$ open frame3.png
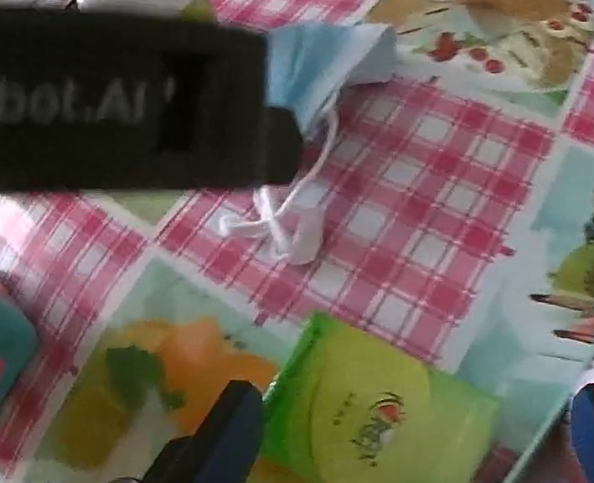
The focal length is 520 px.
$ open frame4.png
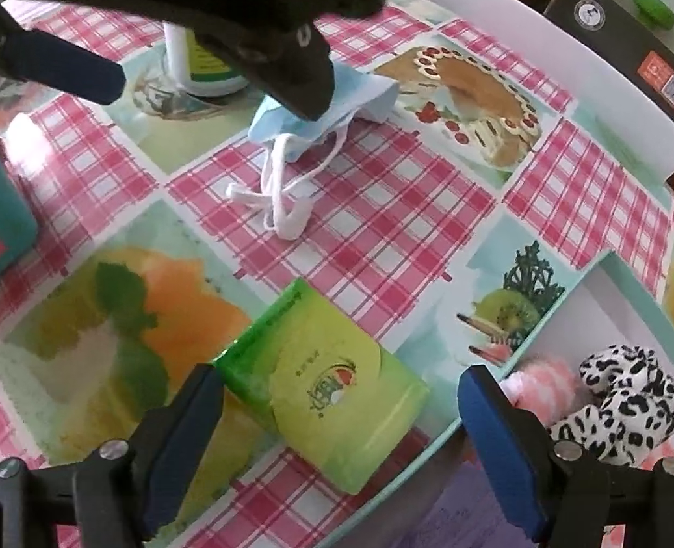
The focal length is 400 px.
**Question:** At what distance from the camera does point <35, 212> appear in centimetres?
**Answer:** 16 cm.

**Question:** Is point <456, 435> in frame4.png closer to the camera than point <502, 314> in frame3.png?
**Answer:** Yes.

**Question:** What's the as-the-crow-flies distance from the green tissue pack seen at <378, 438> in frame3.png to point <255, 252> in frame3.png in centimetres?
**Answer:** 9 cm.

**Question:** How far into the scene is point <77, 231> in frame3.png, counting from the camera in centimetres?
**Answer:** 22 cm.

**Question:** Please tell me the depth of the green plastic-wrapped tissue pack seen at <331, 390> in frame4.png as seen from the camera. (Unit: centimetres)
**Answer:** 12 cm.

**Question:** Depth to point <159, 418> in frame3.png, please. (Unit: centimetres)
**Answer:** 17 cm.

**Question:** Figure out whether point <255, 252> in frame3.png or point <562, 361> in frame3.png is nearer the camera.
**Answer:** Point <562, 361> in frame3.png.

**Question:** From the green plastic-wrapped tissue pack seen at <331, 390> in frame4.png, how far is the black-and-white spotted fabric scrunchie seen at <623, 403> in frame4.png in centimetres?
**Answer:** 10 cm.

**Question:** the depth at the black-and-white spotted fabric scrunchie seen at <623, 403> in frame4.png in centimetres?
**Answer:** 11 cm.

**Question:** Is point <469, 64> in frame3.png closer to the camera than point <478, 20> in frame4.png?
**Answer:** Yes.

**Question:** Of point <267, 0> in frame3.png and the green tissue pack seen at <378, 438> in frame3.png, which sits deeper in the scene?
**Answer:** Point <267, 0> in frame3.png.

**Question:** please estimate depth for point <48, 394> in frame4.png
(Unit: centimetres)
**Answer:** 13 cm.

